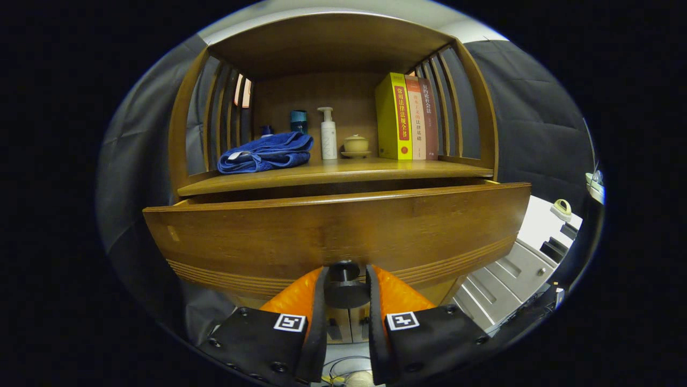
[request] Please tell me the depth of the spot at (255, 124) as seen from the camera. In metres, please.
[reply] around 0.514 metres
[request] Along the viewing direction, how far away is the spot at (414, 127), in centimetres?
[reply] around 39.5 centimetres
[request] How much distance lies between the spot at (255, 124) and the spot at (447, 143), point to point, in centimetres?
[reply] around 62.1 centimetres
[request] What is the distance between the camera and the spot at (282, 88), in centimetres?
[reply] around 48.8 centimetres
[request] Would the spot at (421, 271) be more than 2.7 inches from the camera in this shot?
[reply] yes
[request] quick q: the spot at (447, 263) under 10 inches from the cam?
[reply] yes
